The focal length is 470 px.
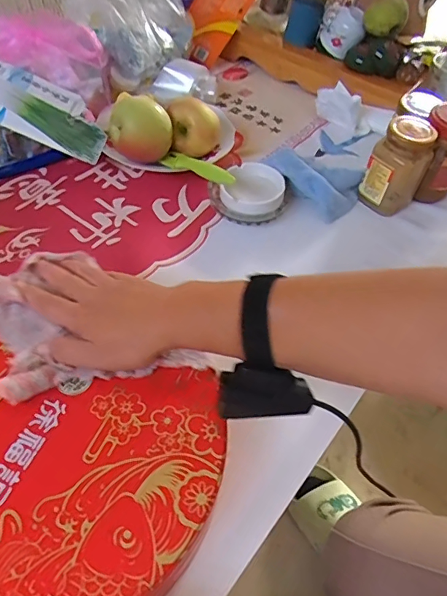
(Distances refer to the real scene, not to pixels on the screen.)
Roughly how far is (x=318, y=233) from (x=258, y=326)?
0.328 metres

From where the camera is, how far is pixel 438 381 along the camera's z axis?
27.7cm

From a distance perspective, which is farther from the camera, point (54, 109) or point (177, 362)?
point (54, 109)

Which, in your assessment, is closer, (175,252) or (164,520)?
(164,520)

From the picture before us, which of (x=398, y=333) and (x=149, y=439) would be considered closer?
(x=398, y=333)

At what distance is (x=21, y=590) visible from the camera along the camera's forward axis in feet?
0.927

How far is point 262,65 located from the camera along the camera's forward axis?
0.862 metres

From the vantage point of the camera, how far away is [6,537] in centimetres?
30.0

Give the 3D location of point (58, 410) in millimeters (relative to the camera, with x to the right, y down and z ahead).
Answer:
(-126, 86, 356)

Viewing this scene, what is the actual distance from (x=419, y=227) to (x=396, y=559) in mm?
416

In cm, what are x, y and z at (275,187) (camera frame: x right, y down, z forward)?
(6.8, -14.3, 61.2)

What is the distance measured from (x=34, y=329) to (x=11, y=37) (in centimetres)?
49.2

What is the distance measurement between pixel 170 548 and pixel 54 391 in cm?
14.7

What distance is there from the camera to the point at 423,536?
38.9 centimetres

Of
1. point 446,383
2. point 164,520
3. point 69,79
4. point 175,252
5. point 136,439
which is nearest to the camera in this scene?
point 446,383

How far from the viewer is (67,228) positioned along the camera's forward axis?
57.4 cm

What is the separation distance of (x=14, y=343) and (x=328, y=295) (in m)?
0.258

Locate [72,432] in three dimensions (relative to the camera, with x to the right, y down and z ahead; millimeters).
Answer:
(-113, 100, 347)

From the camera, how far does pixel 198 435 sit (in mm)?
353

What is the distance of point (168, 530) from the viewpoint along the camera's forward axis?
1.016 feet

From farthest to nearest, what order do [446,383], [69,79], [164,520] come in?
[69,79] > [164,520] > [446,383]

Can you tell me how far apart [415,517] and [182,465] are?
8.94 inches

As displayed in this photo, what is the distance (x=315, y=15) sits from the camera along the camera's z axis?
31.58 inches
